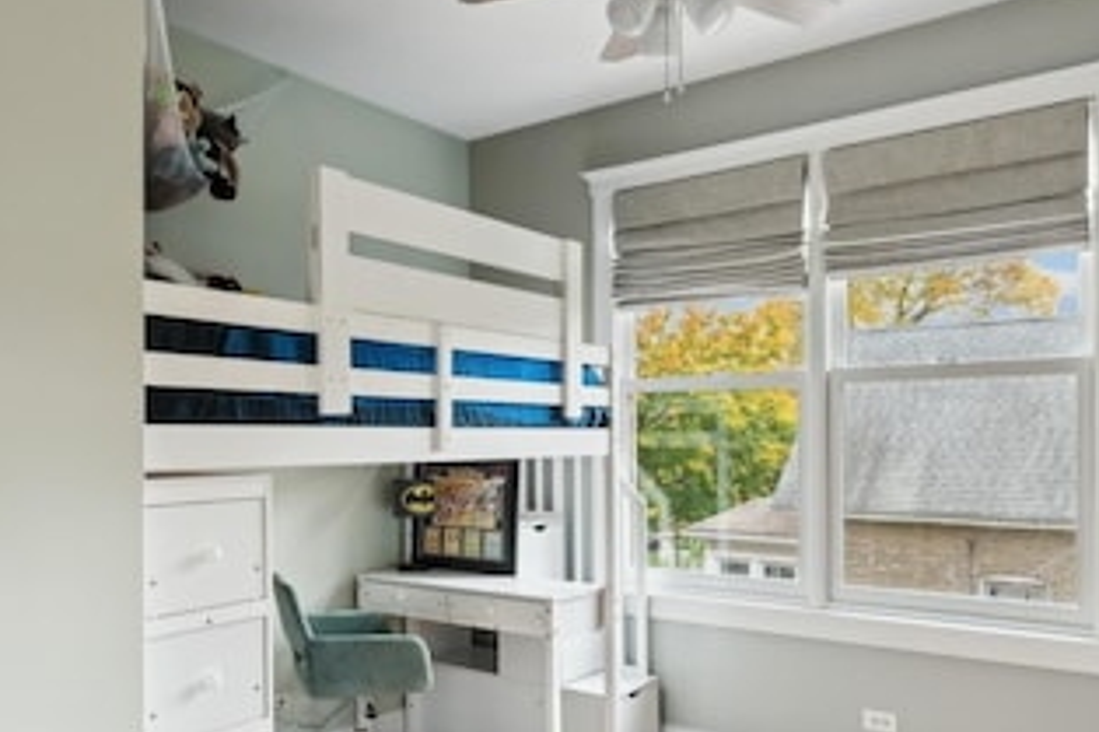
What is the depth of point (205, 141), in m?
2.633
